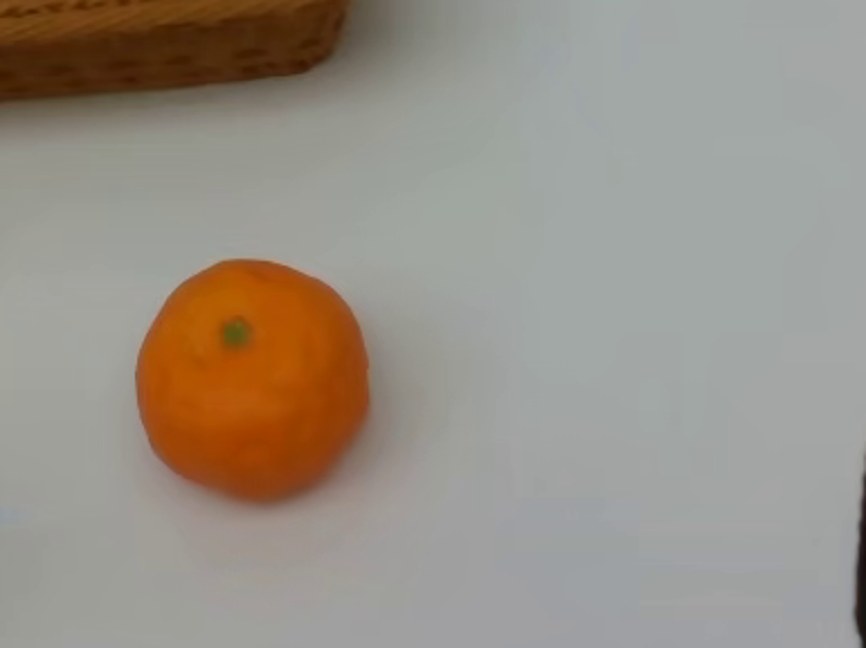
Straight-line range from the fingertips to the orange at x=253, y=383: 11.0 in.
